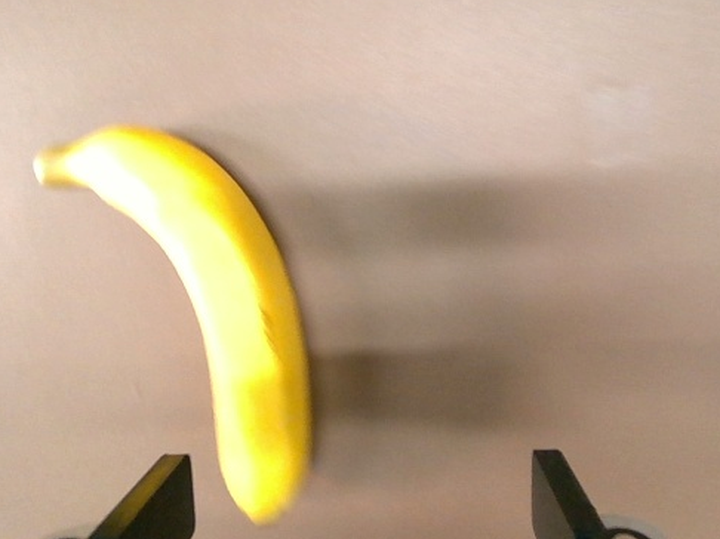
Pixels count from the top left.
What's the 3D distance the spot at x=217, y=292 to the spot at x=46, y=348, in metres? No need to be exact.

0.12

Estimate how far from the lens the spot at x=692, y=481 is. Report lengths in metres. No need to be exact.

0.25

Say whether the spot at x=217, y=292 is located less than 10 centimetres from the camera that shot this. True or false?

False

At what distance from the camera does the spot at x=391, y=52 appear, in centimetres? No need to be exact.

23

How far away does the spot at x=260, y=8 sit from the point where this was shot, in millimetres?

236

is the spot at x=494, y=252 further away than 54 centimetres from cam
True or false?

False

